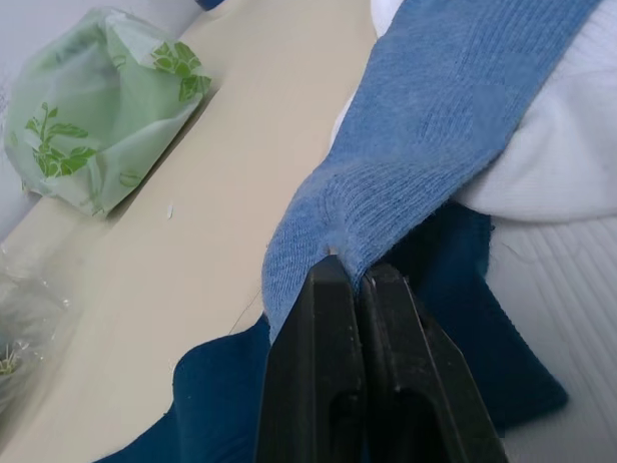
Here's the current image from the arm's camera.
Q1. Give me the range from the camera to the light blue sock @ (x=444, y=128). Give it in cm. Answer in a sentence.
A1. From where the picture was taken, the light blue sock @ (x=444, y=128) is about 13.1 centimeters away.

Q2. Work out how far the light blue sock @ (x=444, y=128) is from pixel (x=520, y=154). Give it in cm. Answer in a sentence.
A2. The segment joining the light blue sock @ (x=444, y=128) and pixel (x=520, y=154) has a length of 2.5 centimeters.

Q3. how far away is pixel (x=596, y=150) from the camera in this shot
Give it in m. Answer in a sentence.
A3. Pixel (x=596, y=150) has a depth from the camera of 0.106 meters.

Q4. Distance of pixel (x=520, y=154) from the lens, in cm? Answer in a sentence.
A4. Looking through the camera, pixel (x=520, y=154) is about 11.8 centimeters away.

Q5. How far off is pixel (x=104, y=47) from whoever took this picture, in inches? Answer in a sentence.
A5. The camera is separated from pixel (x=104, y=47) by 11.8 inches.

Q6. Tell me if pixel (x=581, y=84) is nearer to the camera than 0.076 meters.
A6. Nope

